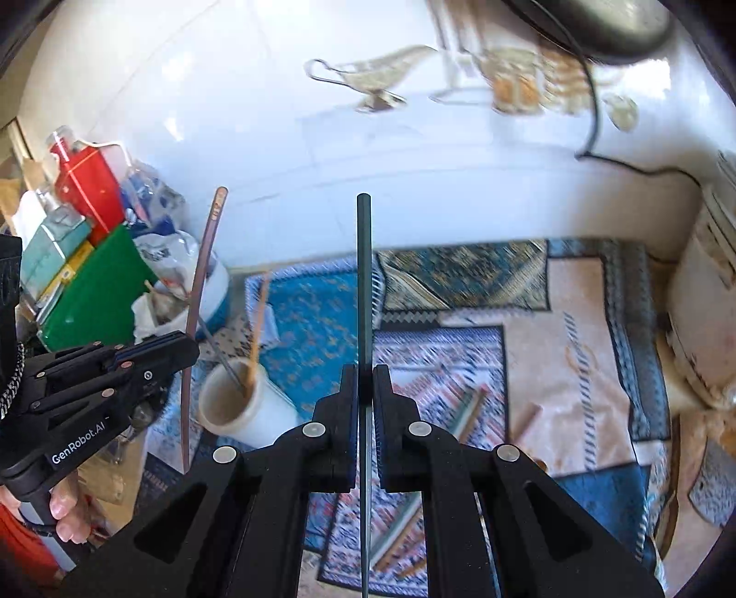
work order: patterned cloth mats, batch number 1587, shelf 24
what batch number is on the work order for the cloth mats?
batch number 1587

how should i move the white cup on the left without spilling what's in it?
keep it upright and move it slowly

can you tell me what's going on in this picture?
black grippers are holding thin sticks over a counter covered with patterned cloth, with a white cup and assorted clutter on the left and a white tiled wall behind.

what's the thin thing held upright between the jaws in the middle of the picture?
a dark, thin stick

I'd like to know which is nearer the camera: the spot at pixel column 249, row 266 or the white wall @ column 322, row 161.
The white wall @ column 322, row 161.

